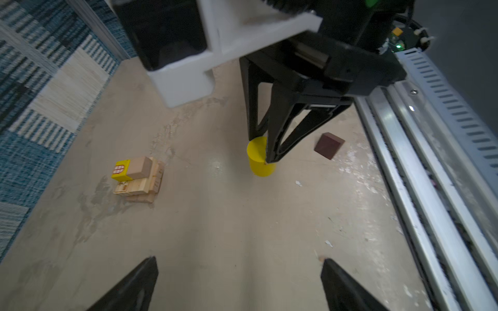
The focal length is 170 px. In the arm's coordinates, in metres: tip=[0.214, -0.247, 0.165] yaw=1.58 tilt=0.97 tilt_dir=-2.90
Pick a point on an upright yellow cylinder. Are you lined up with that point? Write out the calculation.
Upright yellow cylinder: pixel (260, 161)
Going straight down, the gripper lands at: (276, 246)
Error right in the picture ≈ 0.006 m, after correcting for the viewing angle (in raw pixels, the point is left of the landing spot)
Error up in the picture ≈ 0.071 m
Picture right, in the arm's axes = (cos(yaw), sin(yaw)) = (cos(1.58), sin(1.58)) = (-0.009, 1.000)
Picture up, in the arm's axes = (-sin(yaw), cos(yaw)) = (-1.000, -0.009)
Move = error right × picture right + error up × picture up = 0.006 × (-0.009, 1.000) + 0.071 × (-1.000, -0.009) = (-0.071, 0.005) m
Target = tip + move = (0.214, -0.247) + (-0.071, 0.005) = (0.143, -0.242) m
Length of the move = √((-0.071)² + 0.005²) = 0.071 m
Lined up (within 0.02 m)? 0.071 ≥ 0.02, so no
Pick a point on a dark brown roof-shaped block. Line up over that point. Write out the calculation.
Dark brown roof-shaped block: pixel (329, 145)
Going straight down, the gripper lands at: (276, 246)
Error right in the picture ≈ 0.093 m
Error up in the picture ≈ 0.128 m
Picture right, in the arm's axes = (cos(yaw), sin(yaw)) = (cos(1.58), sin(1.58)) = (-0.009, 1.000)
Picture up, in the arm's axes = (-sin(yaw), cos(yaw)) = (-1.000, -0.009)
Move = error right × picture right + error up × picture up = 0.093 × (-0.009, 1.000) + 0.128 × (-1.000, -0.009) = (-0.129, 0.092) m
Target = tip + move = (0.214, -0.247) + (-0.129, 0.092) = (0.085, -0.155) m
Length of the move = √((-0.129)² + 0.092²) = 0.158 m
Lined up before moving (within 0.02 m)? 0.158 ≥ 0.02, so no
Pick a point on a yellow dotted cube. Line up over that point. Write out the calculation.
Yellow dotted cube: pixel (120, 170)
Going straight down, the gripper lands at: (276, 246)
Error right in the picture ≈ -0.241 m
Error up in the picture ≈ 0.110 m
Picture right, in the arm's axes = (cos(yaw), sin(yaw)) = (cos(1.58), sin(1.58)) = (-0.009, 1.000)
Picture up, in the arm's axes = (-sin(yaw), cos(yaw)) = (-1.000, -0.009)
Move = error right × picture right + error up × picture up = -0.241 × (-0.009, 1.000) + 0.110 × (-1.000, -0.009) = (-0.108, -0.242) m
Target = tip + move = (0.214, -0.247) + (-0.108, -0.242) = (0.106, -0.489) m
Length of the move = √((-0.108)² + (-0.242)²) = 0.265 m
Lined up before moving (within 0.02 m)? 0.265 ≥ 0.02, so no
